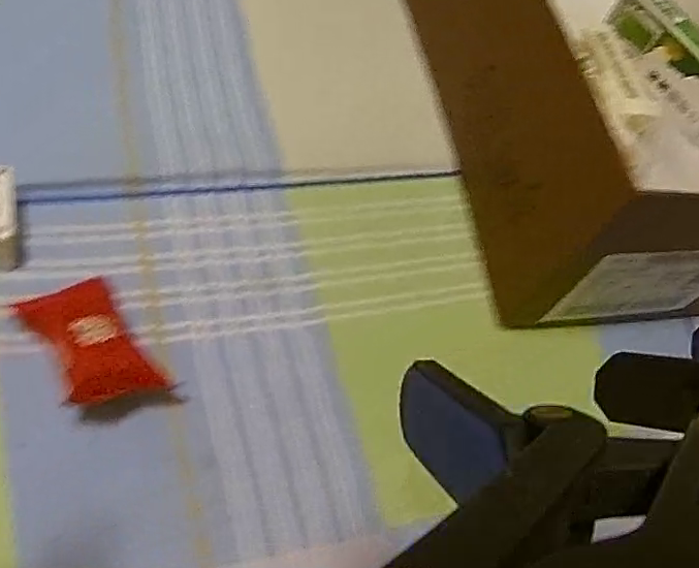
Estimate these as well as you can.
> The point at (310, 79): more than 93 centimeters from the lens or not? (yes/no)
No.
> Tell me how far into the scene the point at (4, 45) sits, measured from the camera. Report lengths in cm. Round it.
Approximately 36 centimeters.
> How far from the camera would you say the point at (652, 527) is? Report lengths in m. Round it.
Somewhere near 0.07 meters.
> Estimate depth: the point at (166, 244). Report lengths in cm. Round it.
I'd estimate 34 centimeters.
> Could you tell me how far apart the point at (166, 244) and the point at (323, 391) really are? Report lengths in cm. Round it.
They're about 10 centimeters apart.
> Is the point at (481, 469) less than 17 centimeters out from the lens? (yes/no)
Yes.
